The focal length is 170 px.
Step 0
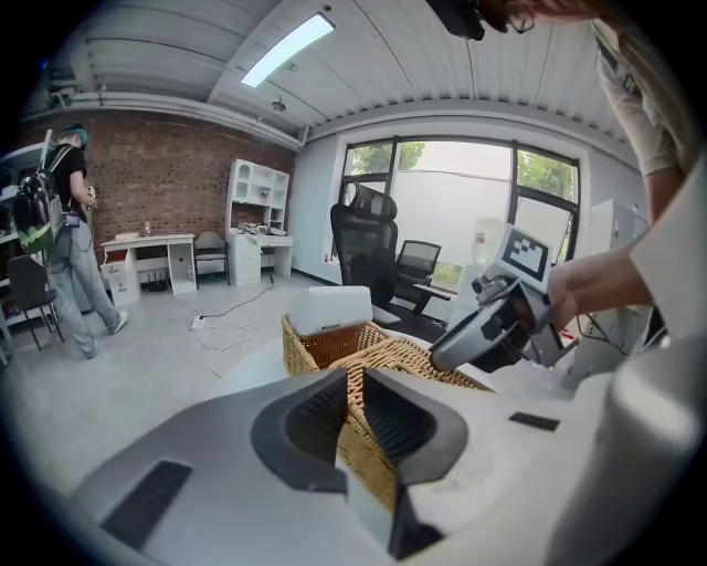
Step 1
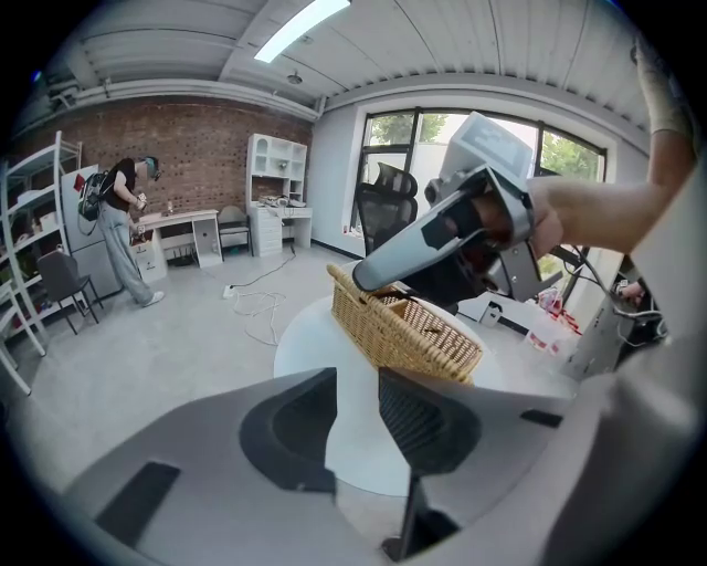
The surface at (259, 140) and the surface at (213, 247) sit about 6.0 feet from each other.
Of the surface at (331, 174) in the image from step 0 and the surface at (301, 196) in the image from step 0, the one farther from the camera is the surface at (301, 196) in the image from step 0.
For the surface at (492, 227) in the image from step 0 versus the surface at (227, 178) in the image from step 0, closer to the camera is the surface at (492, 227) in the image from step 0.
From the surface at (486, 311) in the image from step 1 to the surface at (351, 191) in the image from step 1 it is 9.0 feet.
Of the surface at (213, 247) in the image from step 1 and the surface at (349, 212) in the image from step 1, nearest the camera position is the surface at (213, 247) in the image from step 1.
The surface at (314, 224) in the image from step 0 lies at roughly 9.5 feet from the camera.
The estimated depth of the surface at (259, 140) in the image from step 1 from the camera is 6.3 feet.
